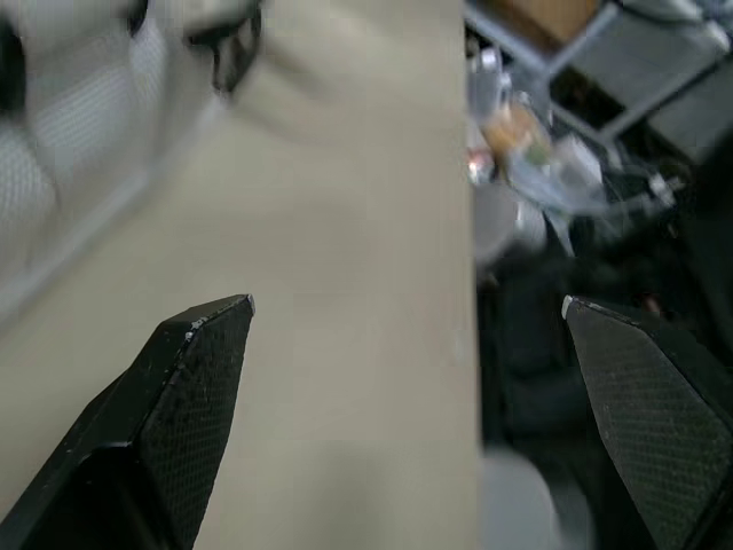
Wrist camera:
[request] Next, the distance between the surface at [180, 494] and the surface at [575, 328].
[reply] Close to 86 mm.
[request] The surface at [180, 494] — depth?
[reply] 66 mm or so.
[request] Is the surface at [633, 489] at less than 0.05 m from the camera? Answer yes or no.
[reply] no
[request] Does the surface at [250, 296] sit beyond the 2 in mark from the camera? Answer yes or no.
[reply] yes
